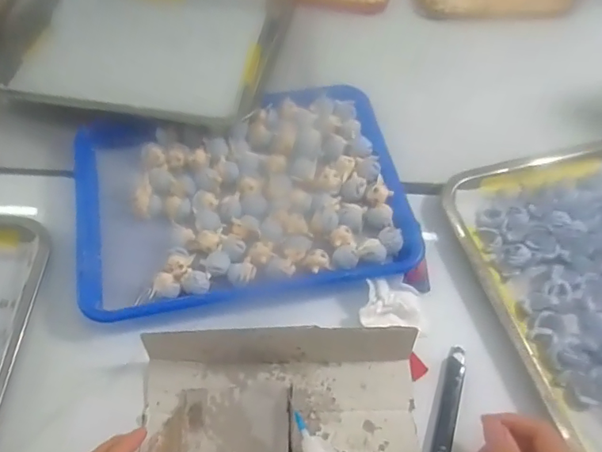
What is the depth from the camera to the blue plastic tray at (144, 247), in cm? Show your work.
Opposite edges: (76, 230), (400, 180)
Actual span parallel to the image plane ≈ 34.2 cm
Apparent span = √((400 − 76)² + (230 − 180)²) = 328 px
Focal length ≈ 480 px
Distance from the camera = focal length × actual span / apparent span = 480 × 34.2 / 328 = 50.0 cm
